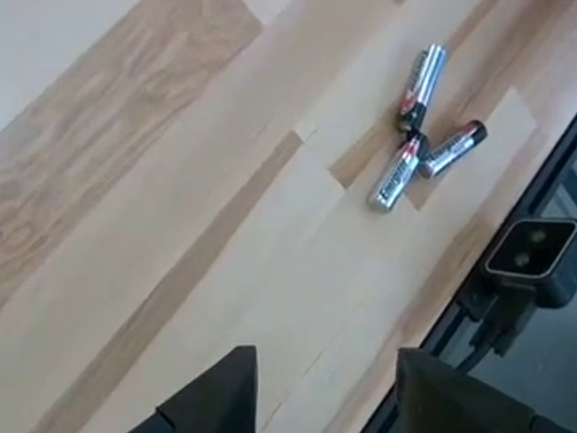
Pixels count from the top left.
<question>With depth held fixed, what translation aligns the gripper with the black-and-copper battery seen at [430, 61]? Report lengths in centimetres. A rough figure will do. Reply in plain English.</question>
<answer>7 cm right and 7 cm up.</answer>
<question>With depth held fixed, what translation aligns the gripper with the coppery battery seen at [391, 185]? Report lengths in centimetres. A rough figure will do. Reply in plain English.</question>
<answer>5 cm right and 1 cm up.</answer>
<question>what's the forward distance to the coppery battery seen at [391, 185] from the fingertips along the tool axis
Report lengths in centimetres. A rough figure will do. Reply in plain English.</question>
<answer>Roughly 19 cm ahead of the tips.</answer>
